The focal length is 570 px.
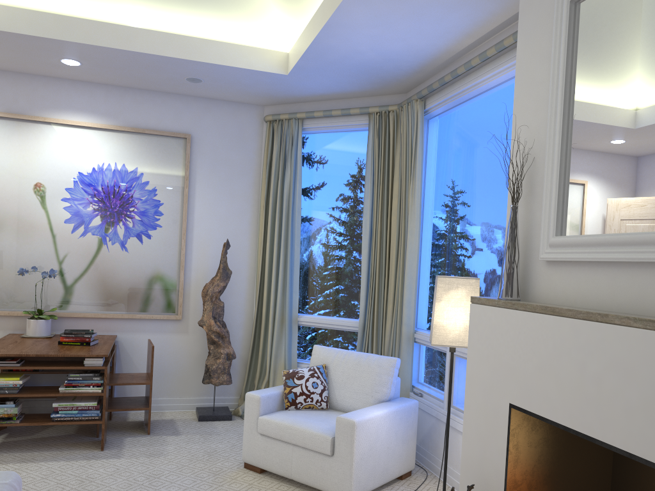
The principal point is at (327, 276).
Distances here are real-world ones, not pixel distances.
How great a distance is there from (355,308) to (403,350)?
670mm

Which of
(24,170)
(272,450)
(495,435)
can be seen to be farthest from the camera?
(24,170)

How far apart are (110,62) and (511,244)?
9.99 feet

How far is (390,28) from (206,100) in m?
1.98

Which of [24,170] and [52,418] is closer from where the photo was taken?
[52,418]

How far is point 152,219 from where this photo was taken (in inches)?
173

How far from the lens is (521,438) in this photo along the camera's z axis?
1.98 m

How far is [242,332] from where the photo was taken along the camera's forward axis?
4653mm

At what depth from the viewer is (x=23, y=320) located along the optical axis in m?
4.17

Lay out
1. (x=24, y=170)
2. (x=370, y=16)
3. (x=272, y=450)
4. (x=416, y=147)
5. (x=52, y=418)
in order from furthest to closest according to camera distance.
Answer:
(x=24, y=170)
(x=416, y=147)
(x=52, y=418)
(x=272, y=450)
(x=370, y=16)

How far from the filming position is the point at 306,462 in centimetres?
303

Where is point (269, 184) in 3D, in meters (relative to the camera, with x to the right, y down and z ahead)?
(-0.47, -0.74, 4.59)

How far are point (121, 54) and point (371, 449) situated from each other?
9.40 feet

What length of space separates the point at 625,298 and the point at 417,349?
221 cm

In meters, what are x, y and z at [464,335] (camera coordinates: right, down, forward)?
(0.62, 0.27, 2.55)

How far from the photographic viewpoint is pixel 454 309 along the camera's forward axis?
8.40 ft

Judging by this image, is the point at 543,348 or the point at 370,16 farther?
the point at 370,16

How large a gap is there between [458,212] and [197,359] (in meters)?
2.39

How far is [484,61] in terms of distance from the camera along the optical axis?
9.94ft

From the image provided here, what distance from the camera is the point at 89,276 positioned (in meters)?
4.29

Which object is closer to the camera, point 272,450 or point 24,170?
point 272,450

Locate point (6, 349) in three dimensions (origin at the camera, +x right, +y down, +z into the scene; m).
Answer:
(-1.98, 0.45, 3.48)

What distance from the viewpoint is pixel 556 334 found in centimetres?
176
